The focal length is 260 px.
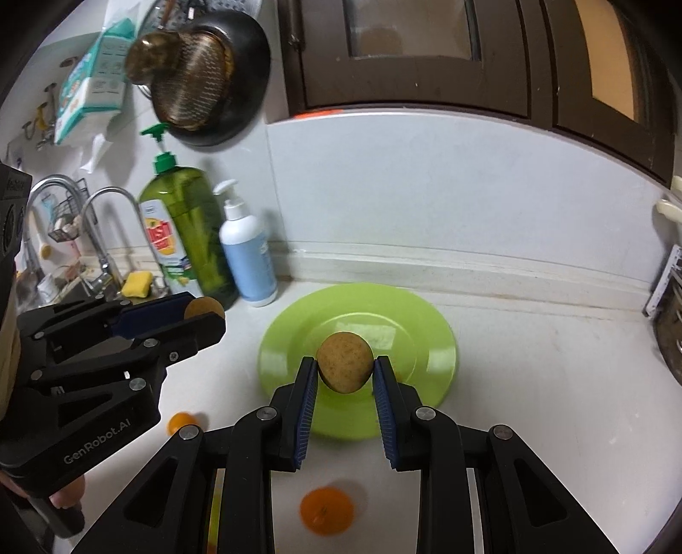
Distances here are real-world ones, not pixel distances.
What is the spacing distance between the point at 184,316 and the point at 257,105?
0.294m

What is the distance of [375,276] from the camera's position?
39.3 cm

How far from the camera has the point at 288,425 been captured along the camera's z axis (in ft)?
0.247

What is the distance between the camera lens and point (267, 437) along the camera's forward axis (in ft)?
0.233

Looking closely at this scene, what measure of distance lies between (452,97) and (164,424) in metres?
0.562

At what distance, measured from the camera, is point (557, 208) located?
0.855 feet

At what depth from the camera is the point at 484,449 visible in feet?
0.203

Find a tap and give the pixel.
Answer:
(104,265)

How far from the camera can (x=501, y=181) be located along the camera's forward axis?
0.886 ft

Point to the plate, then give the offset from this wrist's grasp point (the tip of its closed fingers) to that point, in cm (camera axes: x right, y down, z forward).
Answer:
(297,340), offset (-5.8, 2.2, 18.5)

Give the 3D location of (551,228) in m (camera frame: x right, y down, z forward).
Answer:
(0.293, -0.092, 0.280)

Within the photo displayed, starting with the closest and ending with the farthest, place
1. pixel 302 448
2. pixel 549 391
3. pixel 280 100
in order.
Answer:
pixel 302 448 → pixel 549 391 → pixel 280 100

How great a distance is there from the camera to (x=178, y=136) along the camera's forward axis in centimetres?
29.1

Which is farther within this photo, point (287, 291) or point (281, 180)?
point (287, 291)

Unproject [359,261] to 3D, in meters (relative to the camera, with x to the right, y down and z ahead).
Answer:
(0.023, -0.047, 0.385)

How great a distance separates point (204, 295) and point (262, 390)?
0.175 m

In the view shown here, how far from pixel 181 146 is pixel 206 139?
82mm

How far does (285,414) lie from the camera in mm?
80

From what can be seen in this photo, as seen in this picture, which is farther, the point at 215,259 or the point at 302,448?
the point at 215,259
